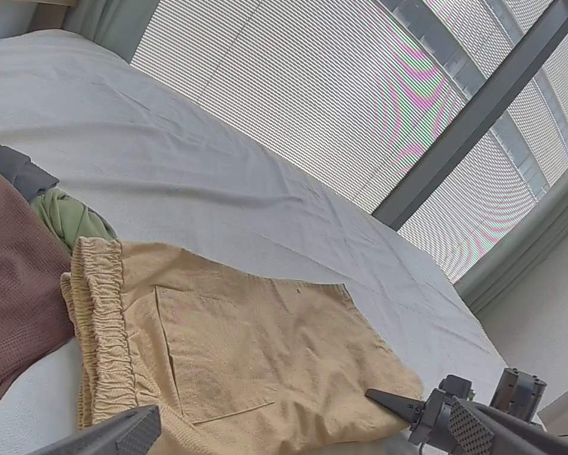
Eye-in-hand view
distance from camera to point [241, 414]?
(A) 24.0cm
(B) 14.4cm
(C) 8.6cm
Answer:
A
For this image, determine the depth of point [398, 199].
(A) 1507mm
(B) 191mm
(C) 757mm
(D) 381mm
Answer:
A
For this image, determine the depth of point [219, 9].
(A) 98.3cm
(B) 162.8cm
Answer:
A
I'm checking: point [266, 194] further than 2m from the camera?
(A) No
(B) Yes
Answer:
A
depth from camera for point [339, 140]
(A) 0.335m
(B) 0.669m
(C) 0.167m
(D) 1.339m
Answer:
D
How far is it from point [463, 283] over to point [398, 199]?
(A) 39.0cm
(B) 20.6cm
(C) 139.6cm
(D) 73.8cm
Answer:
D
